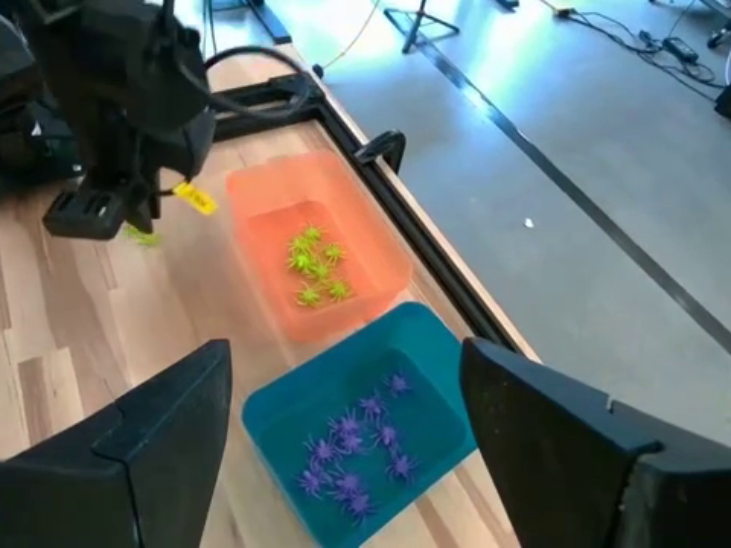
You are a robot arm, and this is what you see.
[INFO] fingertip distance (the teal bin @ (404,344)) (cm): 36.8
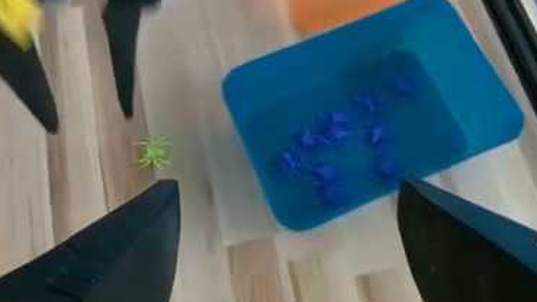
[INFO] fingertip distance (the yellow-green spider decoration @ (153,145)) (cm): 30.1
